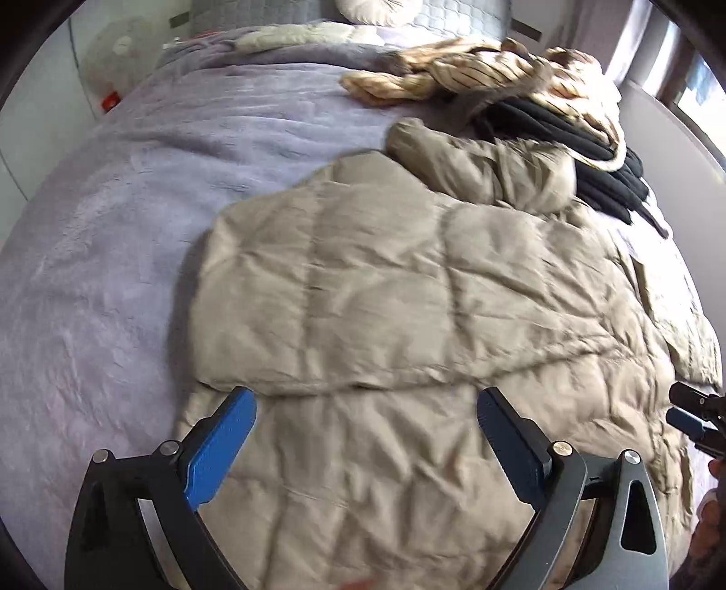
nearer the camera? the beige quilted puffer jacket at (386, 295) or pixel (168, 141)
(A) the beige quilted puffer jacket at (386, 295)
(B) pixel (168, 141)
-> (A)
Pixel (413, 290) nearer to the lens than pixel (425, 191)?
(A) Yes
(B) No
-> (A)
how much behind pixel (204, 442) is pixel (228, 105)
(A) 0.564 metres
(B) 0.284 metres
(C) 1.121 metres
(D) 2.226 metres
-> (B)
